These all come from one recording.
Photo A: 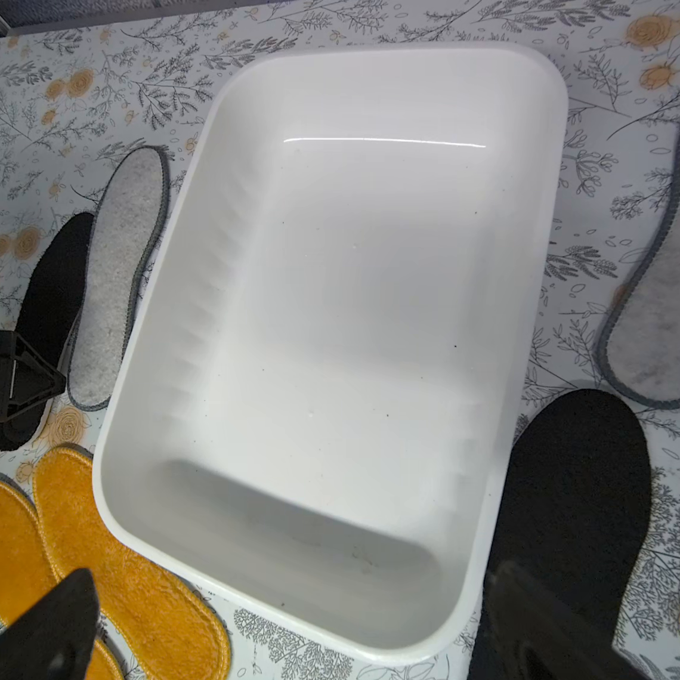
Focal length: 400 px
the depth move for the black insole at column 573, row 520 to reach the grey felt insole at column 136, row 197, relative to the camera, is farther
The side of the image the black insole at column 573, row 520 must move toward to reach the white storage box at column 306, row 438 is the left.
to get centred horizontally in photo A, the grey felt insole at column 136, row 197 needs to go right.
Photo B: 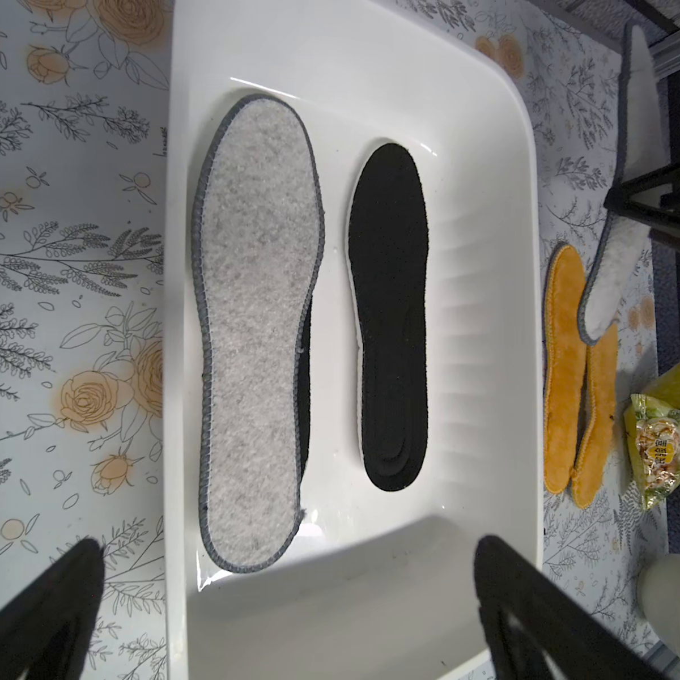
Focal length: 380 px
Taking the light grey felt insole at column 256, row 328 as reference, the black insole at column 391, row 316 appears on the right side in the photo.
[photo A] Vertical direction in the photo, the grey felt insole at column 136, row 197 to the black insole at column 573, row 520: down.
